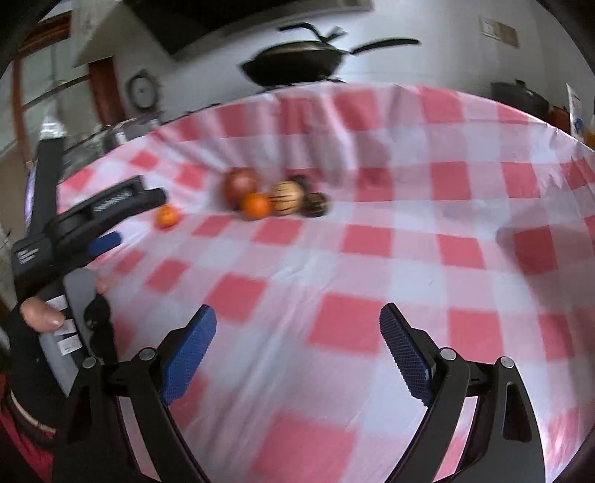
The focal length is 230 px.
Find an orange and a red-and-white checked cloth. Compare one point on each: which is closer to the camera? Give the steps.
Orange: at (257, 207), depth ≈ 30.8 cm
Red-and-white checked cloth: at (461, 217), depth ≈ 24.4 cm
Compare the depths: 24.4 < 30.8
Closer to the camera: red-and-white checked cloth
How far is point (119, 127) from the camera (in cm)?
71.9
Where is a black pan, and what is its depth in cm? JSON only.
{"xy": [306, 61], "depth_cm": 42.1}
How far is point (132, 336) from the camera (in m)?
0.185
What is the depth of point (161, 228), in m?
0.365
